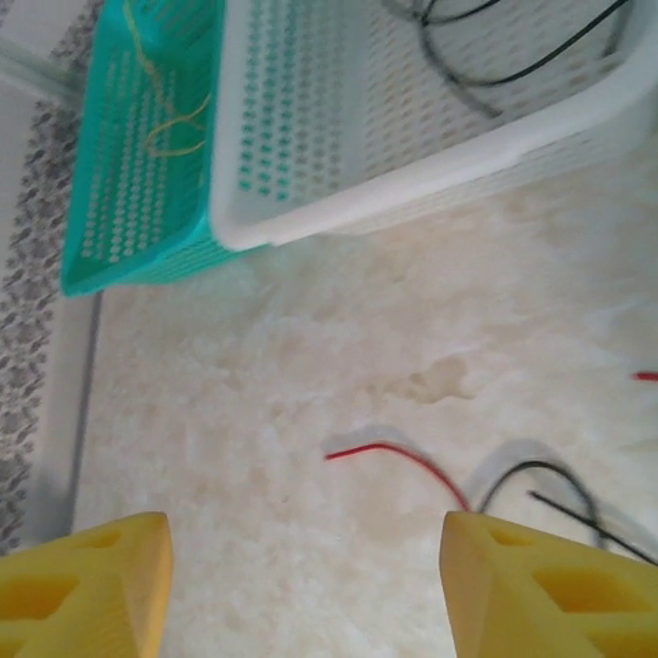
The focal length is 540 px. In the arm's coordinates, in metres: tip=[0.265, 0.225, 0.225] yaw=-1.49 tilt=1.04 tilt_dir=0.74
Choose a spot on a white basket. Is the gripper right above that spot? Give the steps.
White basket: pixel (344, 136)
Where the gripper would land: (654, 512)
Error right in the picture ≈ -0.152 m
Error up in the picture ≈ 0.267 m
Picture right, in the arm's axes = (cos(yaw), sin(yaw)) = (cos(-1.49), sin(-1.49)) = (0.081, -0.997)
Picture up, in the arm's axes = (-sin(yaw), cos(yaw)) = (0.997, 0.081)
Move = error right · picture right + error up · picture up = -0.152 · (0.081, -0.997) + 0.267 · (0.997, 0.081) = (0.254, 0.173) m
New position = tip + move = (0.265, 0.225) + (0.254, 0.173) = (0.519, 0.398) m
Length of the move = √(0.254² + 0.173²) = 0.307 m
Lined up (within 0.02 m)? 0.307 ≥ 0.02, so no
